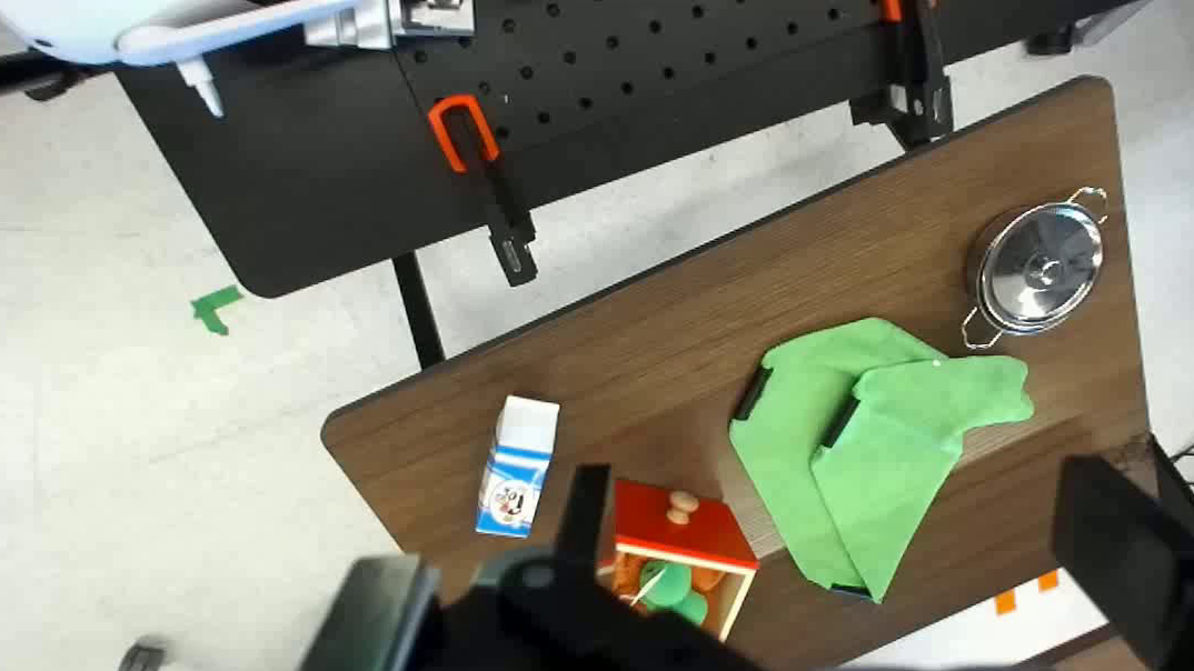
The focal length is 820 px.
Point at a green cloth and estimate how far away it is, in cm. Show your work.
Position in the image: (935, 398)
Endpoints: (837, 529), (978, 356)
Size in the image = √((978 - 837)² + (529 - 356)²) = 223 px
Physical size ≈ 18.9 cm
Distance = focal length × physical size / size in the image = 820 × 18.9 / 223 = 69.5 cm
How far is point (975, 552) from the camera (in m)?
0.767
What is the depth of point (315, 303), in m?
1.280
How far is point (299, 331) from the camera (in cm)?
129.3
